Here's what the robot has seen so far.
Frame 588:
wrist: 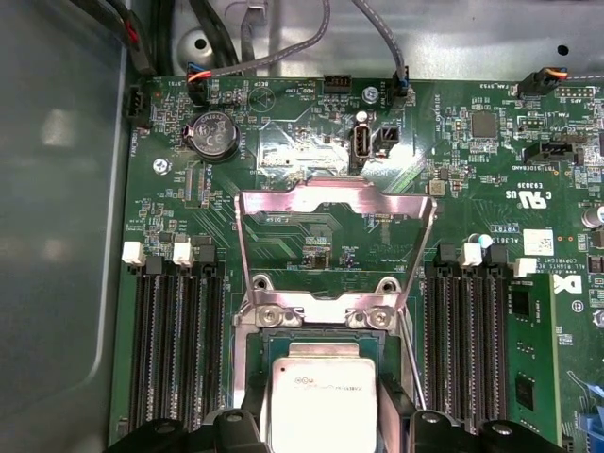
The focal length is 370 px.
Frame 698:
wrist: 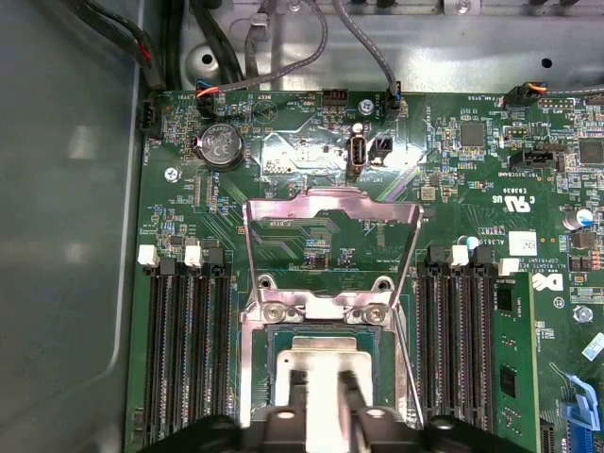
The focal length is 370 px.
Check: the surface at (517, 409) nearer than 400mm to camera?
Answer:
yes
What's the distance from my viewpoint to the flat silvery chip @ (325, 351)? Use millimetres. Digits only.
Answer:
165
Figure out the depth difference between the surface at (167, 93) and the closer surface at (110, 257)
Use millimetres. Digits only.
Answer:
25
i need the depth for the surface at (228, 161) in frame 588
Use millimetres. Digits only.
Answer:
170
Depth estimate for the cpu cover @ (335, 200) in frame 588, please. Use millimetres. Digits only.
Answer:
111
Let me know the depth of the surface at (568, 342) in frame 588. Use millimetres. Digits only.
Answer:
159
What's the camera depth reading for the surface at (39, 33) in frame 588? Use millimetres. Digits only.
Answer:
117
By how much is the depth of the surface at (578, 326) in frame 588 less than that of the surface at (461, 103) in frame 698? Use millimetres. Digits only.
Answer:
25
